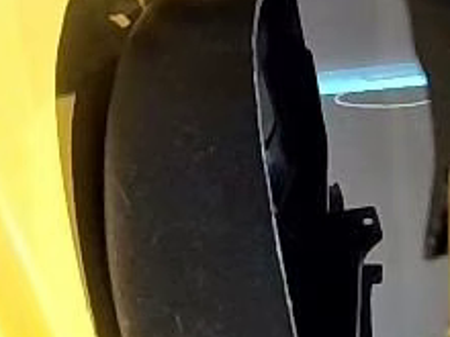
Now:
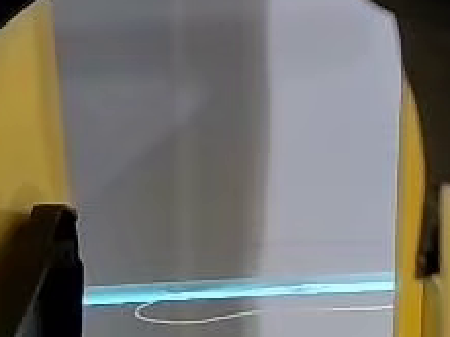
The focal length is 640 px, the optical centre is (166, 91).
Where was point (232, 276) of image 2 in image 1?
hidden
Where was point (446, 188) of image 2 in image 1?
on the gripper
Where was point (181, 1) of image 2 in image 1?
out of view
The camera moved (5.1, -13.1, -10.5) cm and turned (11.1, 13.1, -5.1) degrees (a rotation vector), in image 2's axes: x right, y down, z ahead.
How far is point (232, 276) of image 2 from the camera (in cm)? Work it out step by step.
In image 1: hidden, so can't triangulate
Estimated depth ≈ 96.1 cm
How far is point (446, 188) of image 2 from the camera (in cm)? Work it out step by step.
In image 1: it moves with the camera, so can't triangulate
Estimated depth ≈ 6.7 cm
